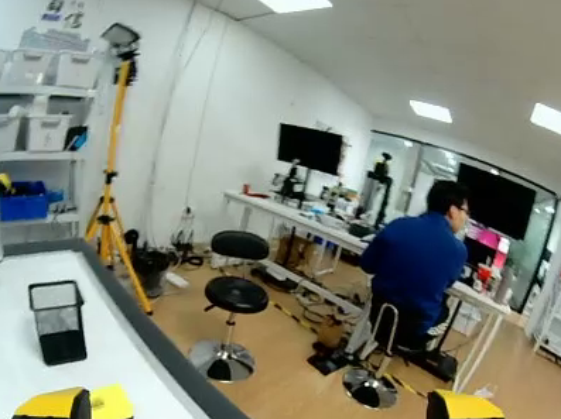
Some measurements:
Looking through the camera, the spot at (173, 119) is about 2.63 m away.
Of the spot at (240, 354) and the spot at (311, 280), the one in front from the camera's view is the spot at (240, 354).
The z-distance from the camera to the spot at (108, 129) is 2.15 m.
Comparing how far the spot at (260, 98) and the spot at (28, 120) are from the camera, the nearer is the spot at (28, 120).
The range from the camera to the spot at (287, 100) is 3.78 m.
